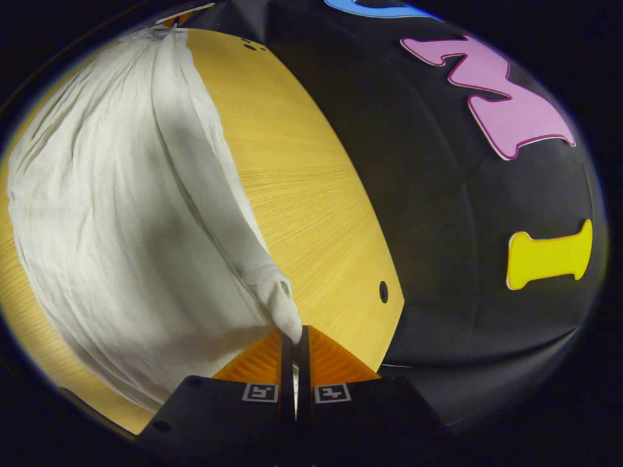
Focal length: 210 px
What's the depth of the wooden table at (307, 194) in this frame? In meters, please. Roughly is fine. Its depth is about 0.30 m.
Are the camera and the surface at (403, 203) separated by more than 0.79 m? no
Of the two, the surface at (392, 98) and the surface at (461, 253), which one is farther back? The surface at (461, 253) is farther.
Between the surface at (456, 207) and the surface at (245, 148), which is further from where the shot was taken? The surface at (456, 207), I'd say.
